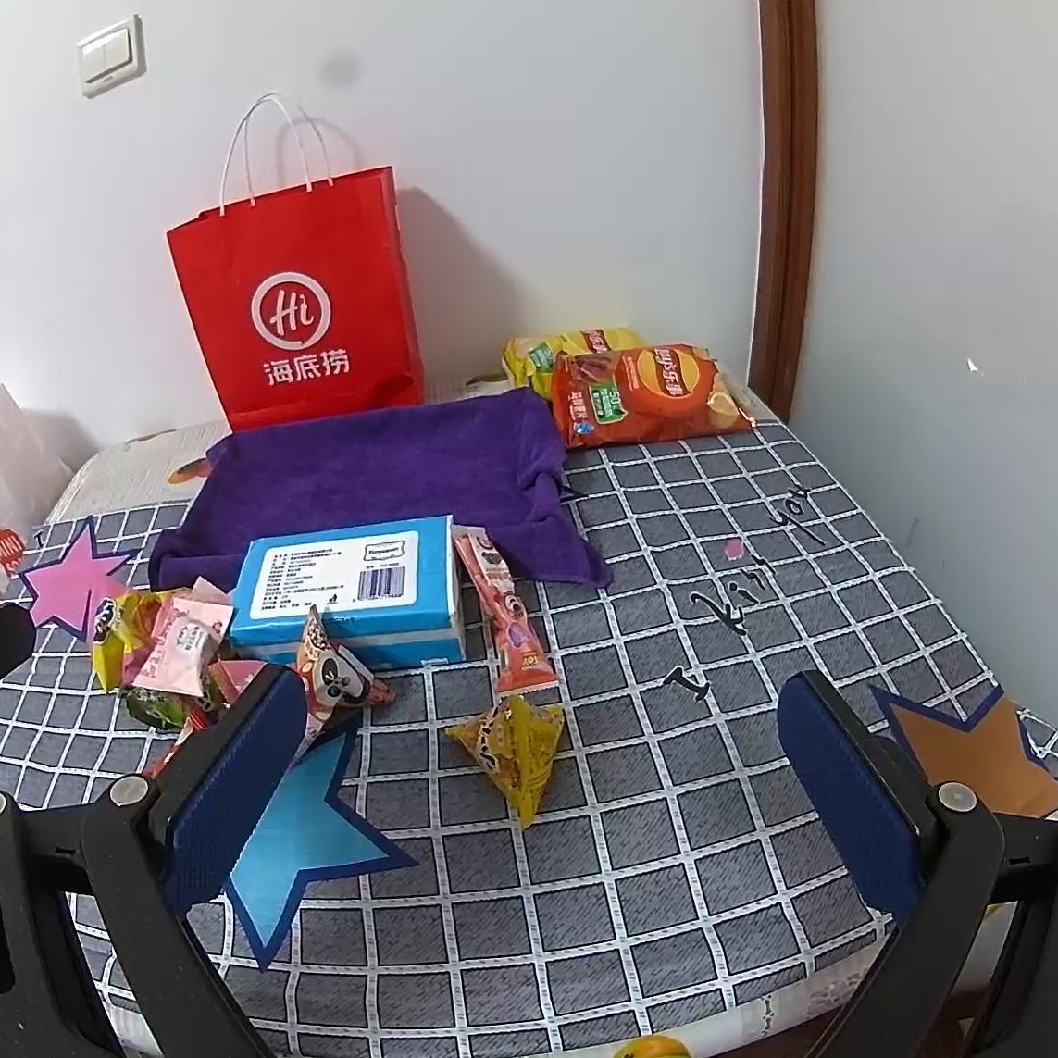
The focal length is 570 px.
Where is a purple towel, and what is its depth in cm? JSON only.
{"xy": [481, 462], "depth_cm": 53.4}
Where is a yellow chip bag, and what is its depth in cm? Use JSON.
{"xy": [512, 742], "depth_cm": 26.7}
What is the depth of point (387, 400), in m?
0.585
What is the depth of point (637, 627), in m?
0.377
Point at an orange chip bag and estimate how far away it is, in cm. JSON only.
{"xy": [635, 395], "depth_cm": 53.8}
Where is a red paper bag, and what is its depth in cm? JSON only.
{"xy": [296, 295], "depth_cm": 49.1}
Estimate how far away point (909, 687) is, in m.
0.310
